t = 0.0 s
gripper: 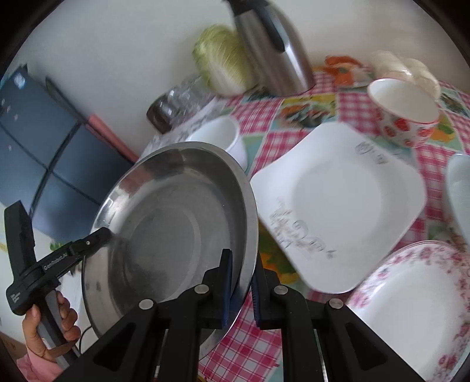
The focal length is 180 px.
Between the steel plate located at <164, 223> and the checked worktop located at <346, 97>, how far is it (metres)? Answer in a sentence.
The distance of the checked worktop located at <346, 97> from the steel plate located at <164, 223> is about 0.365 m.
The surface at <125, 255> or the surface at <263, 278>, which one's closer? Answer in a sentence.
Of the surface at <263, 278> and the surface at <125, 255>, the one in front from the camera's view is the surface at <263, 278>.
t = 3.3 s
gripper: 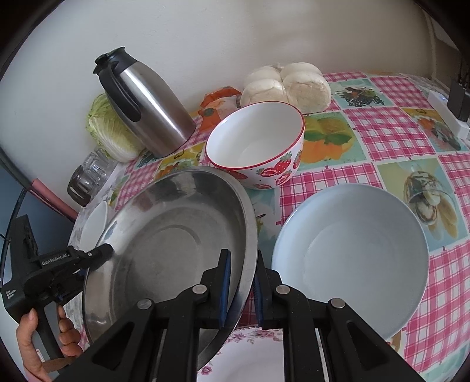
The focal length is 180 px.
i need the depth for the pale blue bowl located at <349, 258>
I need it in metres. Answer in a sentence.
The pale blue bowl located at <349, 258> is at a depth of 0.119 m.
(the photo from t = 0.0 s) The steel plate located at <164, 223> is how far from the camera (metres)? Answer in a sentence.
Seen from the camera, the steel plate located at <164, 223> lies at a depth of 0.186 m.
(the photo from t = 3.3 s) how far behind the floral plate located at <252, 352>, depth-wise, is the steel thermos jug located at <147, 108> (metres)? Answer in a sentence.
The additional distance from the camera to the steel thermos jug located at <147, 108>, beyond the floral plate located at <252, 352>, is 0.157 m.
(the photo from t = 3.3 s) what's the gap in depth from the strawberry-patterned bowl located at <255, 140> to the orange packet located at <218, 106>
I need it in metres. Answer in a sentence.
The orange packet located at <218, 106> sits deeper in the scene than the strawberry-patterned bowl located at <255, 140>, by 0.057 m.
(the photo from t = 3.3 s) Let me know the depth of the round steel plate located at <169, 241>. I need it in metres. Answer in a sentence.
Along the camera's viewing axis, the round steel plate located at <169, 241> is 0.187 m out.
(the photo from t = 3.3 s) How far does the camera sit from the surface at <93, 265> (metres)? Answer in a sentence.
The z-distance from the camera to the surface at <93, 265> is 0.166 m.
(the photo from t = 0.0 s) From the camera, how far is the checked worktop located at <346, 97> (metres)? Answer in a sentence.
From where the picture was taken, the checked worktop located at <346, 97> is about 0.245 m away.
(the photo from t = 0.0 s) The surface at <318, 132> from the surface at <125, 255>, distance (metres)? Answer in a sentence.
The distance from the surface at <318, 132> to the surface at <125, 255> is 0.297 m.
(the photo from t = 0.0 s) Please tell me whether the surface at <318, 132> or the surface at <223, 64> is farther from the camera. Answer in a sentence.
Comparing how far the surface at <318, 132> and the surface at <223, 64> are from the camera, the farther is the surface at <223, 64>.
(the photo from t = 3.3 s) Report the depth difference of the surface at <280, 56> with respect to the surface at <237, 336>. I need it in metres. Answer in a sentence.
Depth-wise, the surface at <280, 56> exceeds the surface at <237, 336> by 0.197 m.
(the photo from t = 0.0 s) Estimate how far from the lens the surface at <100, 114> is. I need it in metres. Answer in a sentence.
In camera coordinates, the surface at <100, 114> has a depth of 0.925 m.
